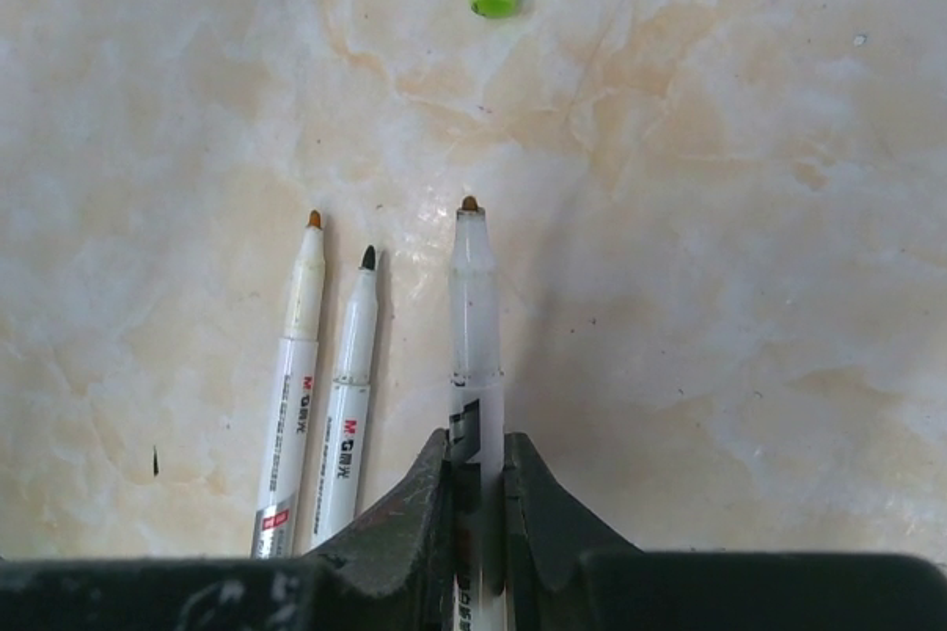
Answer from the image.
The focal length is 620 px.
the green cap located at 493,5 offset from the jaw tips along pointing direction ... 76 mm
the green cap located at 493,5 lateral offset from jaws ... Right: 2 mm
